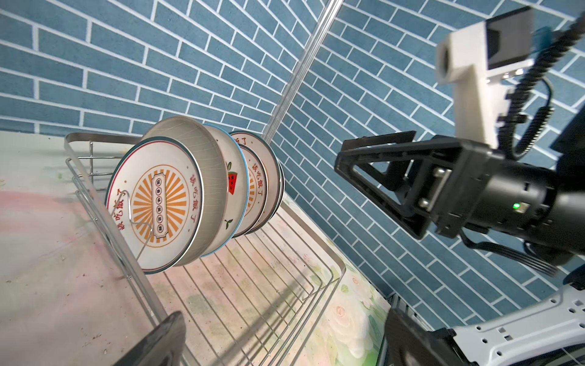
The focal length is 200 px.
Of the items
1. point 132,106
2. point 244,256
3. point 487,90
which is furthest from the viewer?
point 132,106

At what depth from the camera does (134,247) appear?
0.30m

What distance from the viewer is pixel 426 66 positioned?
22.64 inches

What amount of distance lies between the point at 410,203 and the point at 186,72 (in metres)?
0.59

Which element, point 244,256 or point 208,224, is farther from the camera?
point 244,256

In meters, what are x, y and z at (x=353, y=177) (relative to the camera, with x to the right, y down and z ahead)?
(0.058, -0.017, 0.172)

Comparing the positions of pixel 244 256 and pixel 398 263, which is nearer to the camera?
pixel 244 256

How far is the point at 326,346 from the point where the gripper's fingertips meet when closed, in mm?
376

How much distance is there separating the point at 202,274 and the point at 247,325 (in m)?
0.11

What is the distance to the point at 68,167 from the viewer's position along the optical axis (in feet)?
1.24

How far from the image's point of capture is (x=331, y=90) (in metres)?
0.73

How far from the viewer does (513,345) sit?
300 millimetres

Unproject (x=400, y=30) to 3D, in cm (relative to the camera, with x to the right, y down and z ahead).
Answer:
(34.0, -46.4, 59.9)

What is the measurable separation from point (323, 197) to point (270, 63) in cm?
47.2

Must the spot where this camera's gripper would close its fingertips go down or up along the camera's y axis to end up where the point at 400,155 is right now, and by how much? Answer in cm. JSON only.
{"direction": "up", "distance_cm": 8.1}

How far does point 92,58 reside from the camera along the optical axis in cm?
39.7

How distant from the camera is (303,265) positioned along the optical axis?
53.4 centimetres

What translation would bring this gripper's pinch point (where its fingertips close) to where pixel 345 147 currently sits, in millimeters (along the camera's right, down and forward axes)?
(63, -100, 114)

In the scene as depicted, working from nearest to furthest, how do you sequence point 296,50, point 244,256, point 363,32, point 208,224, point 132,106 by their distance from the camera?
1. point 208,224
2. point 244,256
3. point 132,106
4. point 363,32
5. point 296,50

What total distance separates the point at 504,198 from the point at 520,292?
62.5cm

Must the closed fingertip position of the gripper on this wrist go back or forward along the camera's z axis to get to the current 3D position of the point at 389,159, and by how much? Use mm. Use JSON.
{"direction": "forward", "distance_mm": 59}

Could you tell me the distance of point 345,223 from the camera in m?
0.75

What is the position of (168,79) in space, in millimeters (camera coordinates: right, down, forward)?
(-287, -278, 506)

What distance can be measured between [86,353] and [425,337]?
0.33 m

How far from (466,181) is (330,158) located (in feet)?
2.10

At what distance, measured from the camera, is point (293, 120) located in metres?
0.83

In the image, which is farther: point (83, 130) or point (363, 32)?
point (363, 32)
